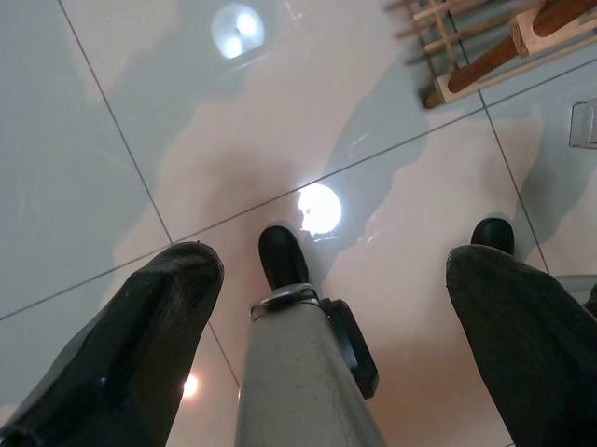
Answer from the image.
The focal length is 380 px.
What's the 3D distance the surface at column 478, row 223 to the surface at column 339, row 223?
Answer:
The distance is about 9.8 inches.
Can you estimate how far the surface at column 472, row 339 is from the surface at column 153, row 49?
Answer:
Somewhere around 27.6 inches.
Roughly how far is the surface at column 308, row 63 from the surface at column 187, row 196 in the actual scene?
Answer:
About 12.2 inches apart.
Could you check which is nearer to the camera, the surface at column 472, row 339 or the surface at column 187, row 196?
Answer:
Should be the surface at column 472, row 339.
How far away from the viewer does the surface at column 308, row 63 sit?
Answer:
25.0 inches.
